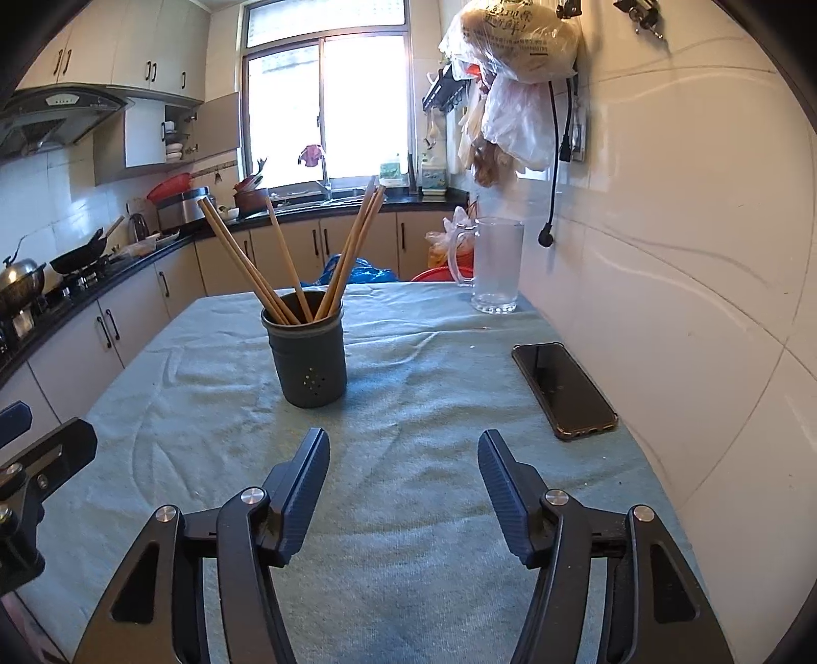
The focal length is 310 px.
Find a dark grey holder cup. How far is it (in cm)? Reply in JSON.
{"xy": [307, 353], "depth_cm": 28.7}
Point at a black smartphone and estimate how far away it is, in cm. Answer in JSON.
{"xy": [574, 406], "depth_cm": 30.2}
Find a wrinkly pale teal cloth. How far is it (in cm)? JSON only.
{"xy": [404, 570], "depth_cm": 17.9}
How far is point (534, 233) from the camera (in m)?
0.748
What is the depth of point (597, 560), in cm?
16.4
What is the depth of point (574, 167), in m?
0.492
